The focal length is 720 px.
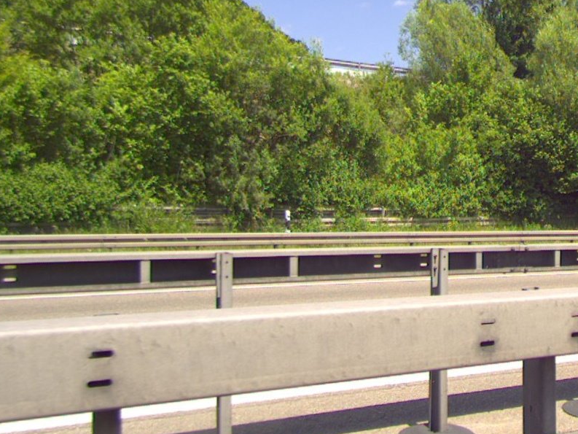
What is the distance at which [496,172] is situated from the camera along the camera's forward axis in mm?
26237

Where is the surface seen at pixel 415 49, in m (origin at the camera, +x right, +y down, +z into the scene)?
(6.20, -7.98, 34.97)

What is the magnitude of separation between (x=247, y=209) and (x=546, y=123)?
11.5m

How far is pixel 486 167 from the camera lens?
86.2ft

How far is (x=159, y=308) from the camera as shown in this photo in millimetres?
9919

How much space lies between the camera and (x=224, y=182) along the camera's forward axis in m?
22.8

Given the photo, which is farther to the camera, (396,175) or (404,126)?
(404,126)

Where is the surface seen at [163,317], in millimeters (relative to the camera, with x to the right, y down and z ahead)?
(-1448, 1159, 9306)

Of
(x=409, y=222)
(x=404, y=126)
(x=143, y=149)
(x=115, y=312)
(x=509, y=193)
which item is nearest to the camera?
(x=115, y=312)

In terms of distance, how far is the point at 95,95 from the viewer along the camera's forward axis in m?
21.6

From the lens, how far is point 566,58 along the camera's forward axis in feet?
86.4

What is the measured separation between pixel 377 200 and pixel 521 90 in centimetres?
867

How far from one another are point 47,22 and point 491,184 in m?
16.2

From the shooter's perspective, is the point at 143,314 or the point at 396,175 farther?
the point at 396,175

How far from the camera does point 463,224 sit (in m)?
25.3

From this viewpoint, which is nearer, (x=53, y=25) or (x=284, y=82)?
(x=284, y=82)

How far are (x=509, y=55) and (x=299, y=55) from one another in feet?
49.9

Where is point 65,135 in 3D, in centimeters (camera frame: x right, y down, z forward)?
(-589, -218, 2149)

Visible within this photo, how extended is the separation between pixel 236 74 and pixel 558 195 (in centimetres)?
1402

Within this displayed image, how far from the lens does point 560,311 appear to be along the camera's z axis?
5.08 meters

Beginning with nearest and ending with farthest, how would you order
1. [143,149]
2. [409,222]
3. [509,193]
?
[143,149] → [409,222] → [509,193]

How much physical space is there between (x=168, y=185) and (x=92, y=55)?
4.67 metres

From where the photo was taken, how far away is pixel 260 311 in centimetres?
975
